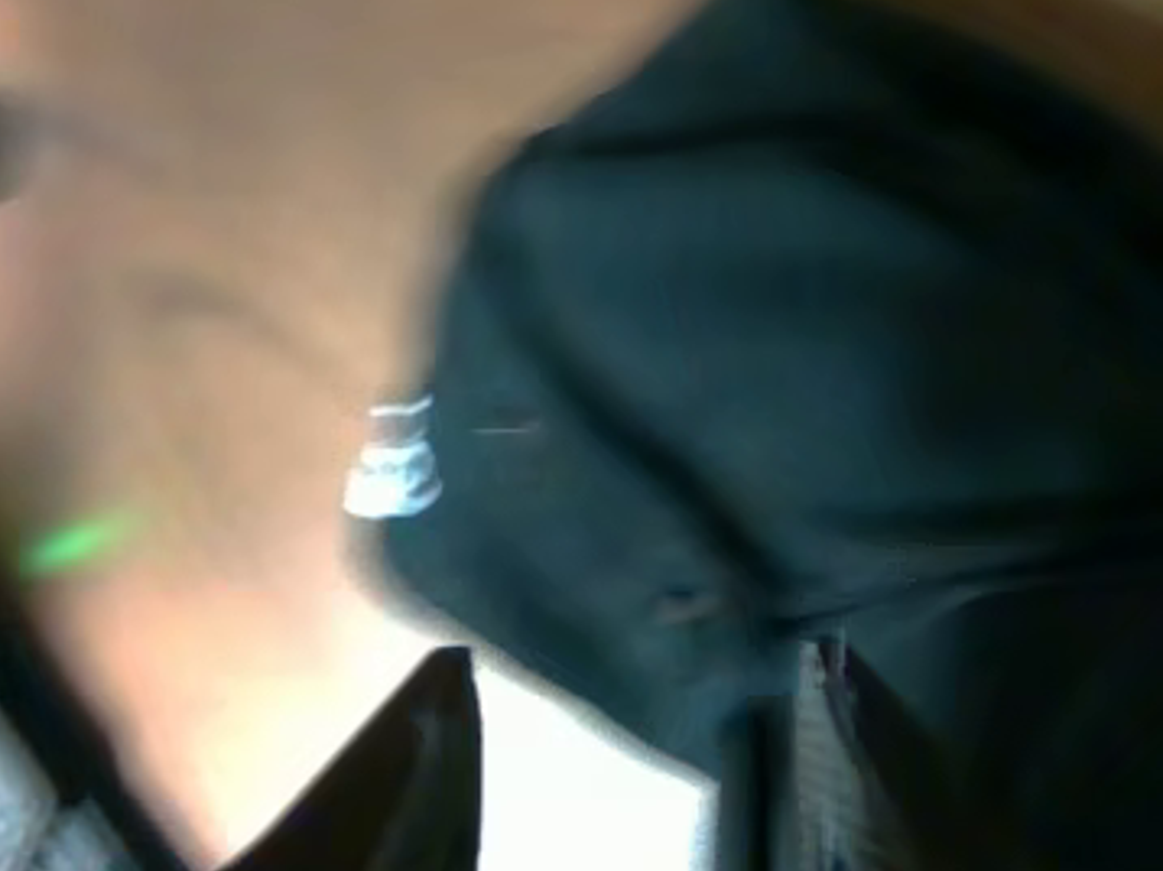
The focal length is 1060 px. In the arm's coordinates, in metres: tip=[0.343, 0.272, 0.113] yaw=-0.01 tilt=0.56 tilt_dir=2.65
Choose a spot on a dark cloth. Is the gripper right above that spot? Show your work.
Dark cloth: pixel (907, 391)
Spot straight below the gripper: (879, 495)
Offset right in the image ≈ 0.003 m
Offset up in the image ≈ 0.016 m
Image right, in the arm's axes = (cos(yaw), sin(yaw)) = (cos(-0.01), sin(-0.01)) = (1.000, -0.010)
Image up, in the arm's axes = (-sin(yaw), cos(yaw)) = (0.010, 1.000)
Move = offset right * image right + offset up * image up = 0.003 * (1.000, -0.010) + 0.016 * (0.010, 1.000) = (0.003, 0.016) m
New position = tip + move = (0.343, 0.272) + (0.003, 0.016) = (0.346, 0.288) m
Length of the move = sqrt(0.003^2 + 0.016^2) = 0.016 m
Lined up (within 0.02 m)? 0.016 < 0.02, so yes
